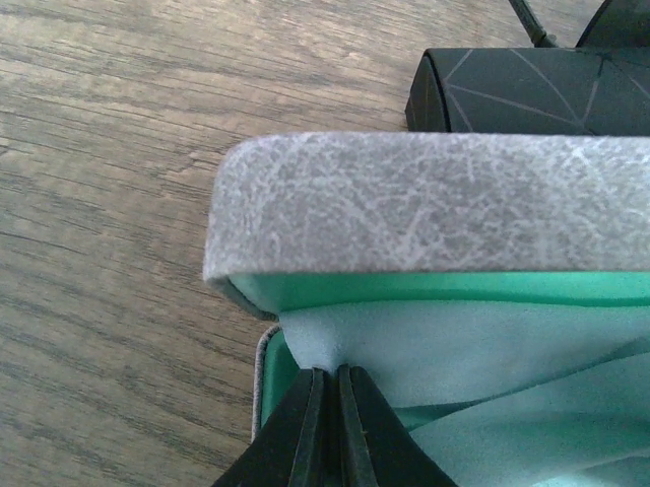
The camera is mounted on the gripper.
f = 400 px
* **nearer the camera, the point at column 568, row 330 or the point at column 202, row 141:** point at column 568, row 330
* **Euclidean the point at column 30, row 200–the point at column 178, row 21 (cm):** 8.6
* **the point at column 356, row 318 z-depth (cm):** 10.1
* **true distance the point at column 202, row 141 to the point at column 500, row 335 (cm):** 11.3
